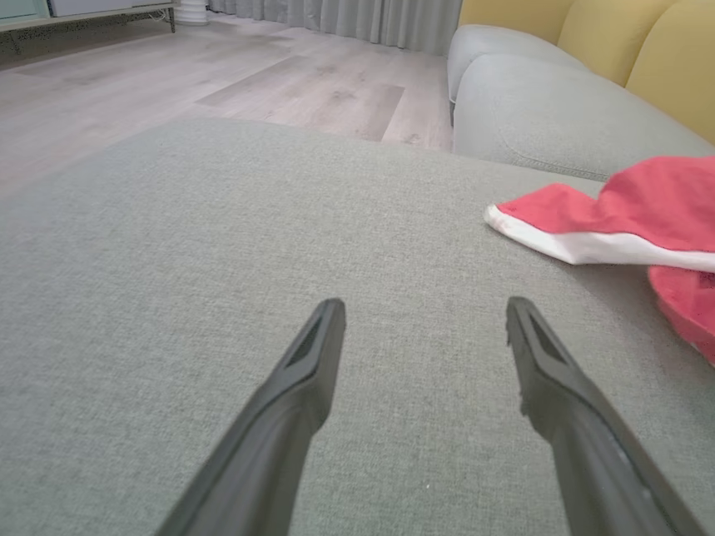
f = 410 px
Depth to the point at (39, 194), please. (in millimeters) 342 mm
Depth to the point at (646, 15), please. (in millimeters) 1347 mm
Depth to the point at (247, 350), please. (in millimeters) 218 mm
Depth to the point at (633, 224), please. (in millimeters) 252 mm
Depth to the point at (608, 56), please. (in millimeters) 1559 mm
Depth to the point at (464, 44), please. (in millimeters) 1925 mm
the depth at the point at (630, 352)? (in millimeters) 220 mm
